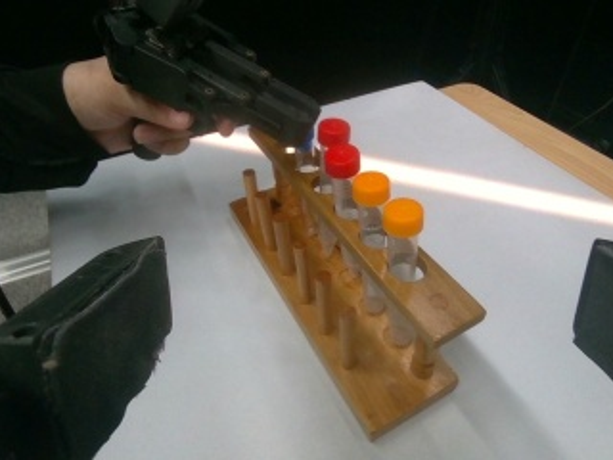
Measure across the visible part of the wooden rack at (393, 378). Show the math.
Real span ≈ 19.7 cm
Edge pixels: (291, 154), (440, 396)
Apparent span = √((440 − 291)² + (396 − 154)²) = 284 px
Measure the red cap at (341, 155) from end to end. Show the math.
Real span ≈ 1.9 cm
Edge pixels: (341, 144), (341, 177)
Apparent span = 177 − 144 = 33 px
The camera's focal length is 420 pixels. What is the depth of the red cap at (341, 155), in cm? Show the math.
Distance = focal length × real span / apparent span = 420 × 1.9 / 33 = 24.2 cm
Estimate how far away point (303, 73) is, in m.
1.32
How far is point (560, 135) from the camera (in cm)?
53.9
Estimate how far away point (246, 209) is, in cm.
38.5
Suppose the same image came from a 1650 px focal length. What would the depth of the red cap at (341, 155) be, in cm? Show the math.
Distance = focal length × real span / apparent span = 1650 × 1.9 / 33 = 95.0 cm
